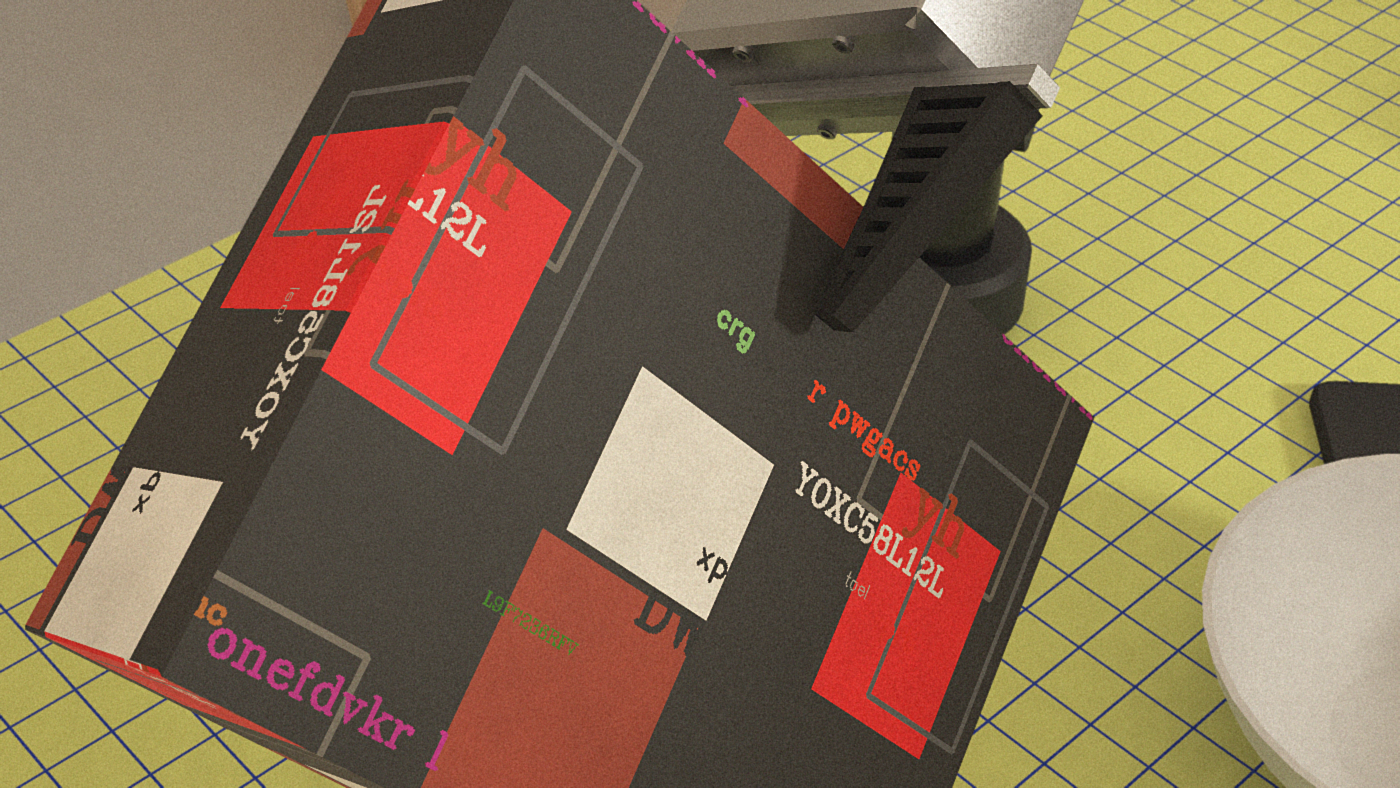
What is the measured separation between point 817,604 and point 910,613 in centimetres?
3.0

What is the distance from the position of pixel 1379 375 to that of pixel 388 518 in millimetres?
557

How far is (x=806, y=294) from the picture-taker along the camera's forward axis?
418 millimetres

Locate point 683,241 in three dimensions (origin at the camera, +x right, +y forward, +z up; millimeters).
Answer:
(-3, 395, 31)

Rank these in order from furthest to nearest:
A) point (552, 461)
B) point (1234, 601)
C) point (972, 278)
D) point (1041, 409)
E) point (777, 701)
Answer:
point (972, 278) → point (1234, 601) → point (1041, 409) → point (777, 701) → point (552, 461)

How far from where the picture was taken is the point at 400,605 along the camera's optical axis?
355mm

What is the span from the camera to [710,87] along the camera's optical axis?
398 mm

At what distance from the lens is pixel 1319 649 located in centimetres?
67.4

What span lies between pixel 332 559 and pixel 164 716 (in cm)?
34.2

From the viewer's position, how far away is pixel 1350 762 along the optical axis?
643 mm

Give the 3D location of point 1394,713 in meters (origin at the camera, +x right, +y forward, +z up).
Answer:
(0.234, 0.658, -0.108)

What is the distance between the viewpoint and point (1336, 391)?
77.7cm

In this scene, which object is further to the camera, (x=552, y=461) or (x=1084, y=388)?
(x=1084, y=388)

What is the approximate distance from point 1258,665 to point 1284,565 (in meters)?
0.040

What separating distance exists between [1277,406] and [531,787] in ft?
1.606

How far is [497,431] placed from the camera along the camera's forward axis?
367 millimetres

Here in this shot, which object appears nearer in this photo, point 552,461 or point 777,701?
point 552,461

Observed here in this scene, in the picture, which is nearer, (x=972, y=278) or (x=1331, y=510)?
(x=1331, y=510)

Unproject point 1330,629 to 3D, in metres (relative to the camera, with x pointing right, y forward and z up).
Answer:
(0.219, 0.678, -0.082)

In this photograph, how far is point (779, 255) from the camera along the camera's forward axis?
412 mm

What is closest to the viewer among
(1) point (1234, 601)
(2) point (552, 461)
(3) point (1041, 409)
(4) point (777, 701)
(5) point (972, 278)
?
(2) point (552, 461)

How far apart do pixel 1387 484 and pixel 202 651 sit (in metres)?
0.477

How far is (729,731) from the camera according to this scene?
1.341ft
